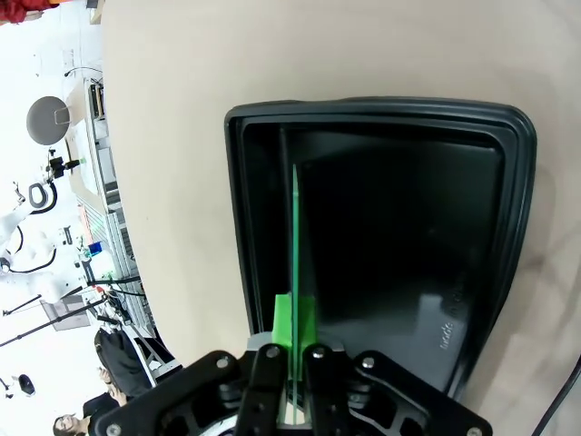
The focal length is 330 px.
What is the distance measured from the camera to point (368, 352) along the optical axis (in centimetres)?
10.4

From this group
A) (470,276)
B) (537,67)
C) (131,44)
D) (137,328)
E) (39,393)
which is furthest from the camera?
(39,393)

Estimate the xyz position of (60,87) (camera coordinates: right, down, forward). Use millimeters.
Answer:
(-1980, -1195, 2115)

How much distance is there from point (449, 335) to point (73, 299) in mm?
2498

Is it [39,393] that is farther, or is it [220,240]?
[39,393]

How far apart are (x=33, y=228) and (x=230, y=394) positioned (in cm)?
237.4

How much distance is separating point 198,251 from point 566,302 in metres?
0.289

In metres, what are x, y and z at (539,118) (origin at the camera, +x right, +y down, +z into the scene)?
(0.088, -0.038, 0.086)

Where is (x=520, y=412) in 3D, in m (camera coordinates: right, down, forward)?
(0.118, 0.095, 0.115)

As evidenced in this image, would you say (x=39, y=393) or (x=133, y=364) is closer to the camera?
(x=133, y=364)

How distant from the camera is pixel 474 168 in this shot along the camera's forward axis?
0.359 ft

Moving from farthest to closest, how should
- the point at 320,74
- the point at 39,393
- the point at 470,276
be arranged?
the point at 39,393
the point at 320,74
the point at 470,276

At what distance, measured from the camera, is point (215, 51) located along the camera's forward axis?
0.196m

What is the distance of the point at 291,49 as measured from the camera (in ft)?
0.503

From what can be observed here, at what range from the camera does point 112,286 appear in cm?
140.0

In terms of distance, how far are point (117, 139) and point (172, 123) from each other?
0.189 meters

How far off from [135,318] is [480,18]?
1681mm

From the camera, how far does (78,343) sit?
85.34 inches

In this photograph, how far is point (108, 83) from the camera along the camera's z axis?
0.377m

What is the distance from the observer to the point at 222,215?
0.250 metres

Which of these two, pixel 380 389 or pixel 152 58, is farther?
pixel 152 58

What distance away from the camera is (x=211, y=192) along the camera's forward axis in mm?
252

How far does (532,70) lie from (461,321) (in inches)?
4.34
